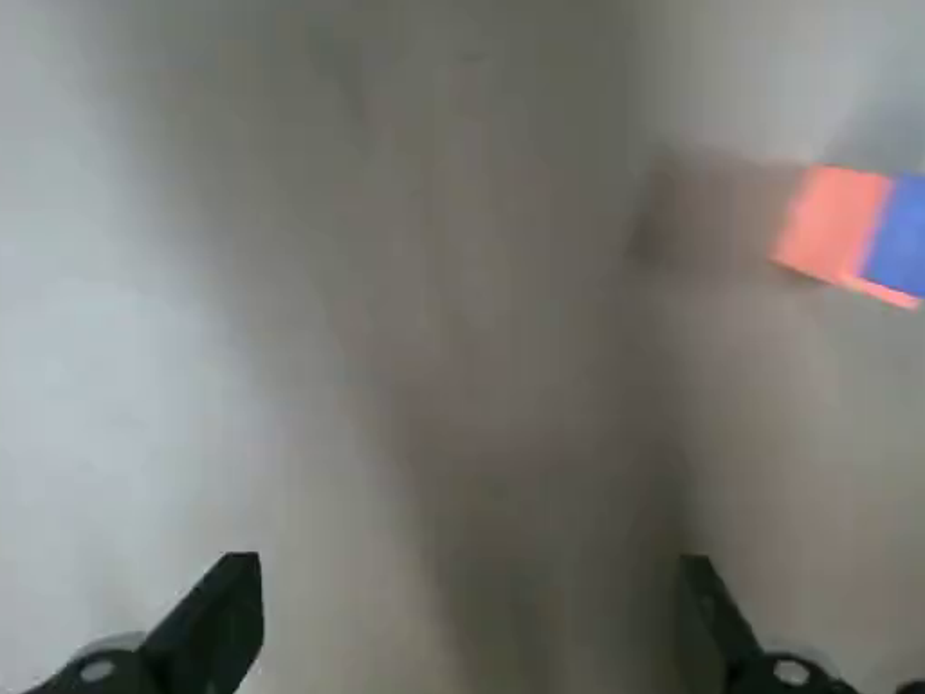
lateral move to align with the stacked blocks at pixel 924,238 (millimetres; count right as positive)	213
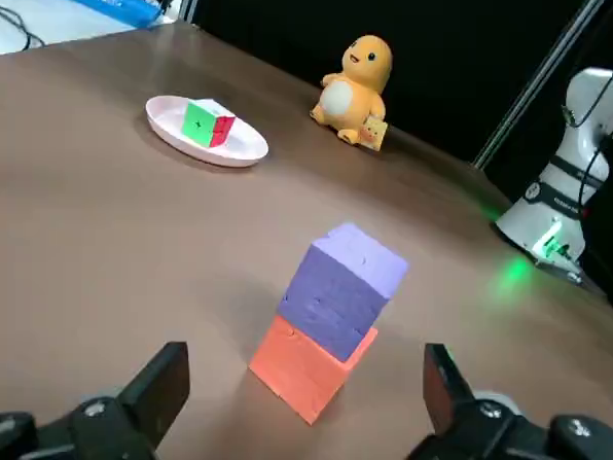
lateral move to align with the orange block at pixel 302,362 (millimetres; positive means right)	-12
